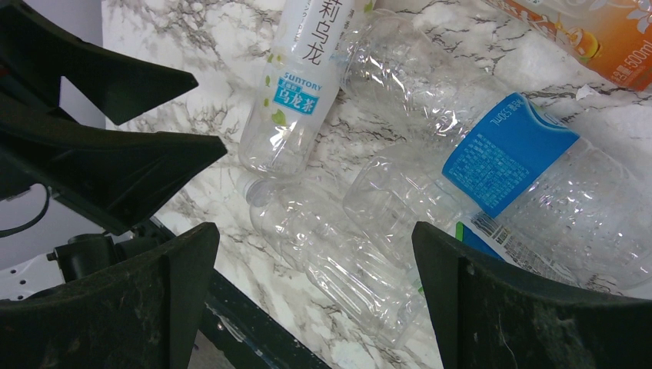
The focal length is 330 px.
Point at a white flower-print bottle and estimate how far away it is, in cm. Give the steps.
Position in the image: (303, 92)
Edges: (263, 73), (335, 96)
Span in the image = √((335 − 263)² + (96 − 73)²) = 76 px
Actual span ≈ 5.9 cm
Distance = focal length × actual span ÷ span in the image = 330 × 5.9 ÷ 76 = 25.6 cm
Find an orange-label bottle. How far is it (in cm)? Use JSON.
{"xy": [607, 34], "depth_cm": 13.7}
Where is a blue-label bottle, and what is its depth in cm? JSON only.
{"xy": [507, 157], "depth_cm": 16.1}
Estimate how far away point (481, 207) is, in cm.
18.4
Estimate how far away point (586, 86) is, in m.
0.19
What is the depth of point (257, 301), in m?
0.42
